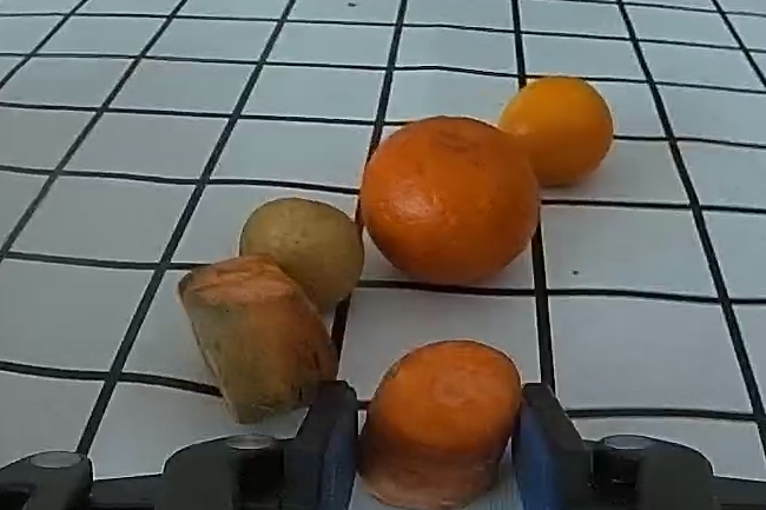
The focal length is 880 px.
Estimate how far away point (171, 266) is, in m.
0.22
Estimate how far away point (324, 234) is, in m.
0.19
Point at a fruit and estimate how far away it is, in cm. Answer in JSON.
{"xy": [447, 194], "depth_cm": 19.7}
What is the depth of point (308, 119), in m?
0.28
